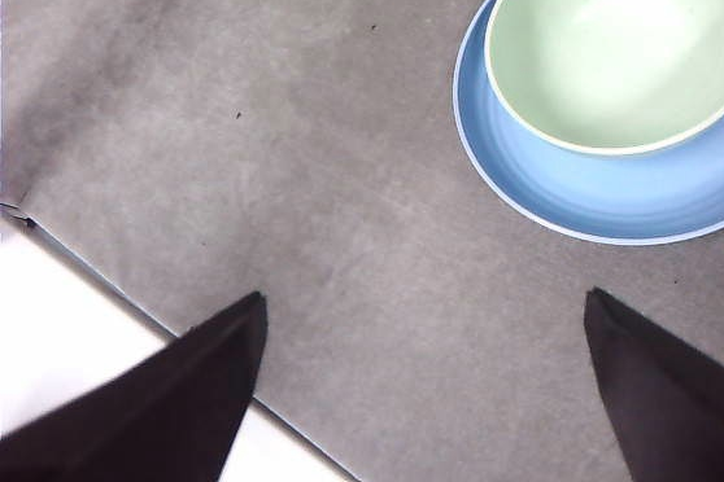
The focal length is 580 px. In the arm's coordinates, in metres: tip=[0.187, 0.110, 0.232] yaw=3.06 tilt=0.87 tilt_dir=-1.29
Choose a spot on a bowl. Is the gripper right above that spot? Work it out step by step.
Bowl: at (623, 34)
Spot straight below the gripper: (580, 385)
Gap right in the image ≈ 0.047 m
Gap up in the image ≈ 0.203 m
Image right, in the arm's axes = (cos(yaw), sin(yaw)) = (cos(3.06), sin(3.06)) = (-0.997, 0.082)
Image up, in the arm's axes = (-sin(yaw), cos(yaw)) = (-0.082, -0.997)
Move = gap right × image right + gap up × image up = 0.047 × (-0.997, 0.082) + 0.203 × (-0.082, -0.997) = (-0.064, -0.199) m
Goal = tip + move = (0.187, 0.110) + (-0.064, -0.199) = (0.123, -0.089) m
Length of the move = √((-0.064)² + (-0.199)²) = 0.209 m
Lined up (within 0.02 m)? 0.209 ≥ 0.02, so no
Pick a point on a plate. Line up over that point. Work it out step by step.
Plate: at (675, 198)
Spot straight below the gripper: (580, 385)
Gap right in the image ≈ 0.060 m
Gap up in the image ≈ 0.093 m
Image right, in the arm's axes = (cos(yaw), sin(yaw)) = (cos(3.06), sin(3.06)) = (-0.997, 0.082)
Image up, in the arm's axes = (-sin(yaw), cos(yaw)) = (-0.082, -0.997)
Move = gap right × image right + gap up × image up = 0.060 × (-0.997, 0.082) + 0.093 × (-0.082, -0.997) = (-0.067, -0.088) m
Goal = tip + move = (0.187, 0.110) + (-0.067, -0.088) = (0.120, 0.022) m
Length of the move = √((-0.067)² + (-0.088)²) = 0.111 m
Already lined up (within 0.02 m)? 0.111 ≥ 0.02, so no
